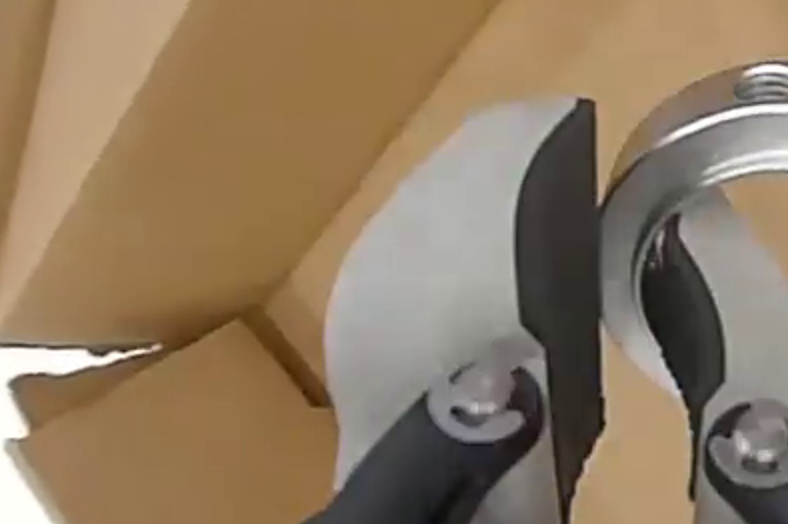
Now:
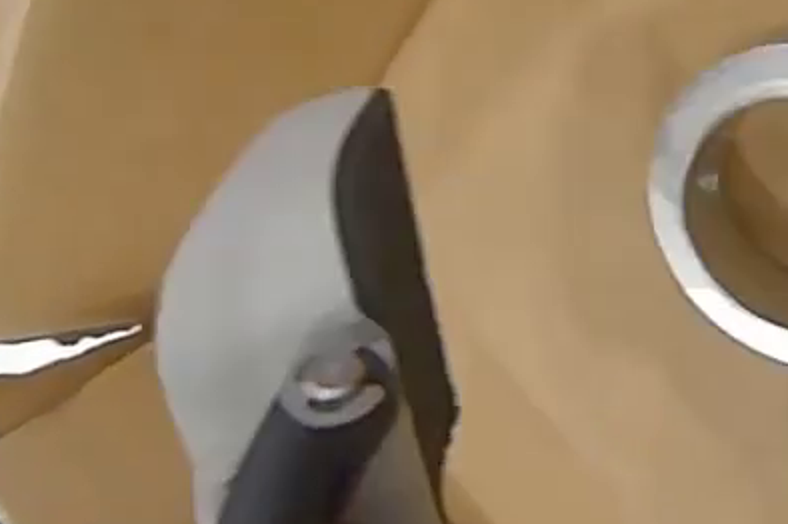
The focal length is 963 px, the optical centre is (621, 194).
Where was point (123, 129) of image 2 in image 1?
[209, 141]
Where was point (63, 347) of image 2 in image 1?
[94, 356]
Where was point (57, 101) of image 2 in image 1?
[170, 109]
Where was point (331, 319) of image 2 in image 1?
moved
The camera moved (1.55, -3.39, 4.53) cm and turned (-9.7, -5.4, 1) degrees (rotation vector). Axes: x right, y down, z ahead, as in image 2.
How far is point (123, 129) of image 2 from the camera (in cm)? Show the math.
Same point in image 1: (209, 141)
Lens distortion: too large to triangulate
Depth ≈ 16.3 cm
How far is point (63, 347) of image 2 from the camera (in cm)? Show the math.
Same point in image 1: (94, 356)
Lens distortion: too large to triangulate
Depth ≈ 21.7 cm
